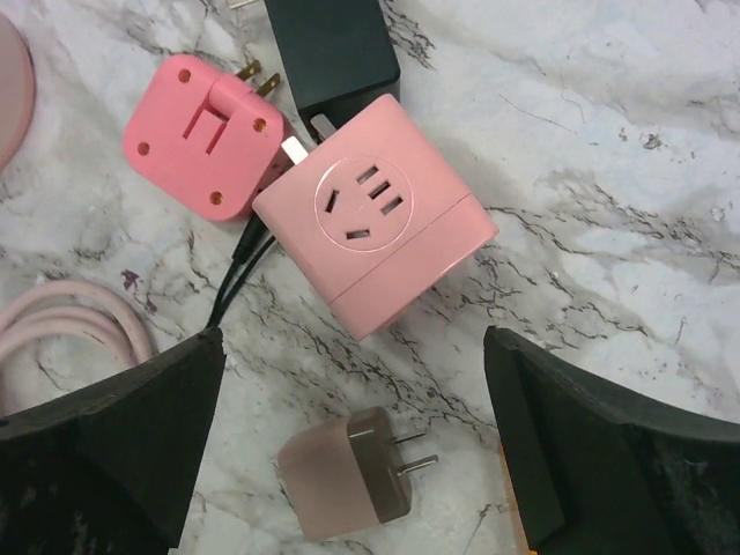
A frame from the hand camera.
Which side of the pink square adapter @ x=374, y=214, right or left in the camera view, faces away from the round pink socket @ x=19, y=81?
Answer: right
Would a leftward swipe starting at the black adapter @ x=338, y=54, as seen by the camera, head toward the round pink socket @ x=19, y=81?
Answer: yes
